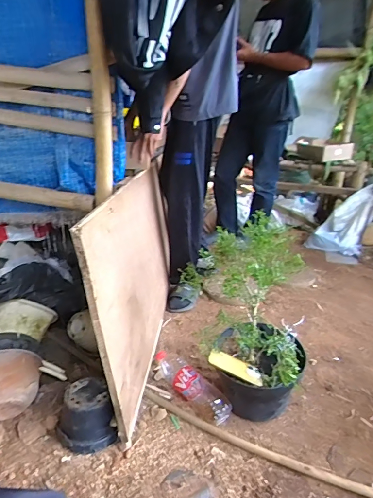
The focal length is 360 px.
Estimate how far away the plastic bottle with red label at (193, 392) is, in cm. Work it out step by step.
Edges: (157, 352), (226, 420)
Actual size ~ 31.5 cm
Size in pixels = sqrt((226 - 157)**2 + (420 - 352)**2) = 97 px
Distance = focal length * actual size / size in pixels = 360 * 31.5 / 97 = 116.9 cm
